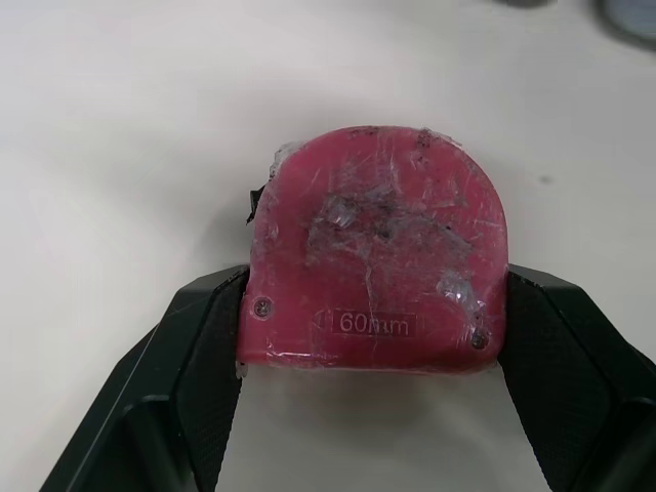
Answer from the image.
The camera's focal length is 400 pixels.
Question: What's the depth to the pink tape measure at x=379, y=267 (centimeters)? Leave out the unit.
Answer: 8.2

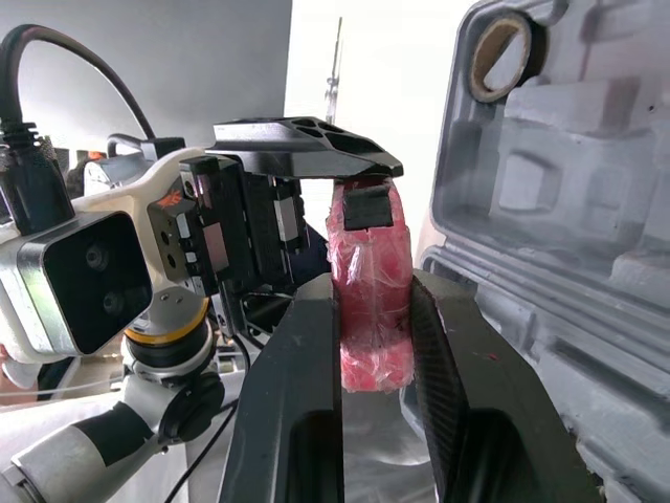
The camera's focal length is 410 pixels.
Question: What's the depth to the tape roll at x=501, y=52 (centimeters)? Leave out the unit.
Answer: 20.7

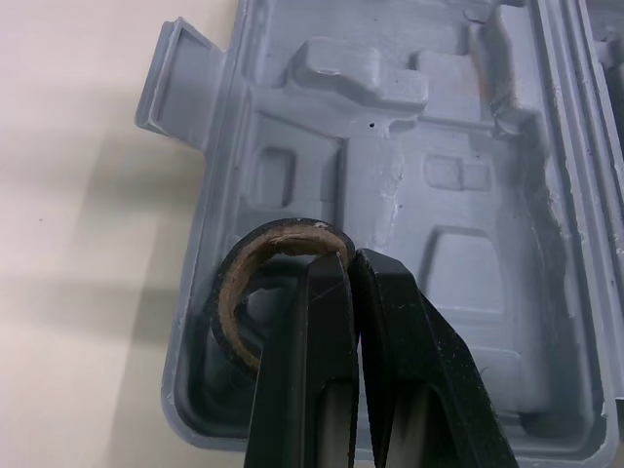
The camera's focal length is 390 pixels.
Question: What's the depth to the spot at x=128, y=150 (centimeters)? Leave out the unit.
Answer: 13.3

